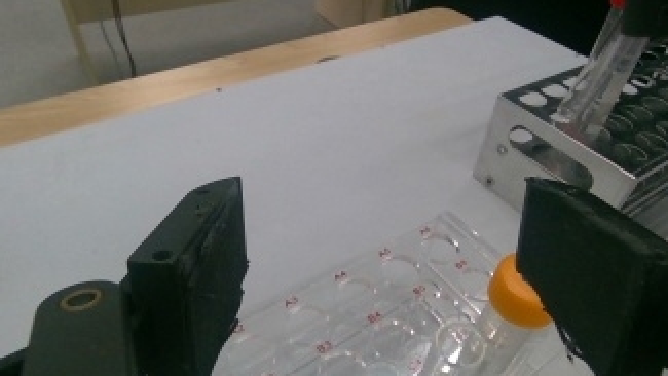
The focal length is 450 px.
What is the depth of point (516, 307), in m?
0.128
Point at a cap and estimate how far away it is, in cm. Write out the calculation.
Position in the image: (514, 298)
Opposite edges: (497, 269), (531, 327)
Apparent size = √((531 − 497)² + (327 − 269)²) = 67 px
Actual size ≈ 1.9 cm
Distance from the camera = focal length × actual size / apparent size = 450 × 1.9 / 67 = 12.8 cm
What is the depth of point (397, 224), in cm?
31.3
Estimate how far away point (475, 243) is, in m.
0.207
